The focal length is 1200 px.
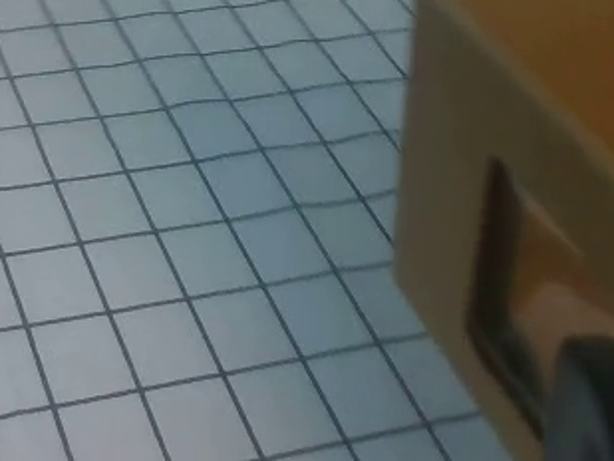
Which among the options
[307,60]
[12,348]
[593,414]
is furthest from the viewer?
[307,60]

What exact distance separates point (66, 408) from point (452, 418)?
0.142m

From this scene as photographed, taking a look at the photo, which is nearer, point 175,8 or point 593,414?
point 593,414

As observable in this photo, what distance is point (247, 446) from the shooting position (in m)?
0.428

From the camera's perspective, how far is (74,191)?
512 mm

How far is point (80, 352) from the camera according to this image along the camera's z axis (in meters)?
0.446

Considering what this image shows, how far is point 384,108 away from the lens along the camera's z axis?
0.594m

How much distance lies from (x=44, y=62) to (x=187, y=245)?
5.64 inches

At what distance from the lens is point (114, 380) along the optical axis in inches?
17.27

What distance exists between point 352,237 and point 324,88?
0.109 metres

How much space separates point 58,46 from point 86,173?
0.100 metres

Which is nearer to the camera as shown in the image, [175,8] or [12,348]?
[12,348]

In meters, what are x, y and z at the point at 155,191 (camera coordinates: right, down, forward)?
(-0.066, -0.017, 0.521)

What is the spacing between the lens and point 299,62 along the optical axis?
2.010ft

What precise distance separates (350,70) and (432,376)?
20.2 centimetres

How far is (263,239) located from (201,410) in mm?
97

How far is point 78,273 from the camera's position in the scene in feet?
1.560

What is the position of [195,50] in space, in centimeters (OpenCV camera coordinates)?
(-5.6, -9.2, 60.8)

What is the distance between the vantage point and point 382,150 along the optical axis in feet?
1.868

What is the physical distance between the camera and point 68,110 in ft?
1.820

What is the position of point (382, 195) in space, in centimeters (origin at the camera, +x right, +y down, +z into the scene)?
(3.4, -1.6, 54.4)

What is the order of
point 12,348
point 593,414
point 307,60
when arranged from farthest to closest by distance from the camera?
point 307,60
point 12,348
point 593,414
